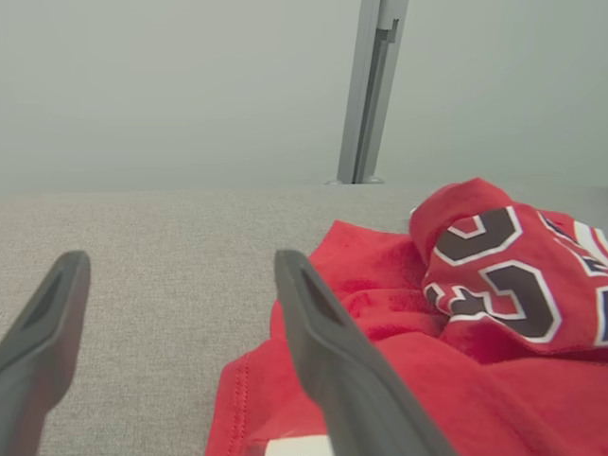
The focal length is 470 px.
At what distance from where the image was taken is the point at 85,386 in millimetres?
233

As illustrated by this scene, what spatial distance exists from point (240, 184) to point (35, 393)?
0.758m

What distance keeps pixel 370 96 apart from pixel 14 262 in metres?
0.638

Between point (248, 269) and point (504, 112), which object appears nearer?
point (248, 269)

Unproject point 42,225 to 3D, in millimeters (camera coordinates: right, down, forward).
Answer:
(-234, 0, 386)

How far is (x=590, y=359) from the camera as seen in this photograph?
255 millimetres

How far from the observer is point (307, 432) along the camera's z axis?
0.580 feet

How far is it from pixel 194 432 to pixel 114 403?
0.044m

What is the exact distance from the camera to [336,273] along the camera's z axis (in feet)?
1.070

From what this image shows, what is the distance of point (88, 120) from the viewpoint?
693 mm

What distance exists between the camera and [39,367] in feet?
0.223

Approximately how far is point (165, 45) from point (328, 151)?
32.9cm

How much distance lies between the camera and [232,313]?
299 millimetres

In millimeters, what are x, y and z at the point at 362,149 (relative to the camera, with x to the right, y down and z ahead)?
(99, -136, 861)

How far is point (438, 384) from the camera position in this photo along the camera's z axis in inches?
8.06

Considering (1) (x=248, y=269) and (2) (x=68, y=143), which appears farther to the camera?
(2) (x=68, y=143)

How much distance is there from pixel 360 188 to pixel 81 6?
477mm

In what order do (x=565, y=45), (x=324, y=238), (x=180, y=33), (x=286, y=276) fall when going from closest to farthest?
(x=286, y=276) < (x=324, y=238) < (x=180, y=33) < (x=565, y=45)

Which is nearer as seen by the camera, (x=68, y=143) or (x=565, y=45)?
(x=68, y=143)

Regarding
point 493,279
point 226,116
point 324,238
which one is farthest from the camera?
point 226,116

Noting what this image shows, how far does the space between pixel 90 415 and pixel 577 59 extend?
92.8cm

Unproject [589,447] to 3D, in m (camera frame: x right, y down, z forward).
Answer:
(0.117, 0.091, 0.228)

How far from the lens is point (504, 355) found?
0.822 ft
